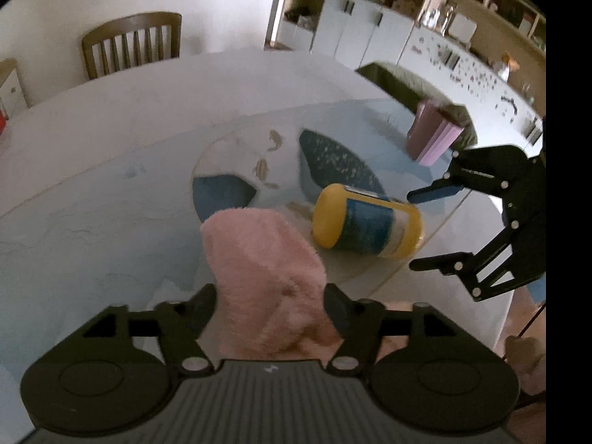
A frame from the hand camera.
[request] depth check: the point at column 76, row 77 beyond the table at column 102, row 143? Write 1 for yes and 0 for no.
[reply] 1
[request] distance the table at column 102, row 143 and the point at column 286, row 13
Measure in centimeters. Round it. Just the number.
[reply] 312
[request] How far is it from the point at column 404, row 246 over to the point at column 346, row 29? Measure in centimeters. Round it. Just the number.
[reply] 258
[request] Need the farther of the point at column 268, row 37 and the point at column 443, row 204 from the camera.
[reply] point at column 268, row 37
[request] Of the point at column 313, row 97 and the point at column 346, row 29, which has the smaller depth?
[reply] point at column 313, row 97
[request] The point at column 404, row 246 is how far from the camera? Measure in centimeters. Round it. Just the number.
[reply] 22
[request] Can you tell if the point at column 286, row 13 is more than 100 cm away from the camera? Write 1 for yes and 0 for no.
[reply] 1
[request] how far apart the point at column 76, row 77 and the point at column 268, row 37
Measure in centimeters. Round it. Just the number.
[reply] 267
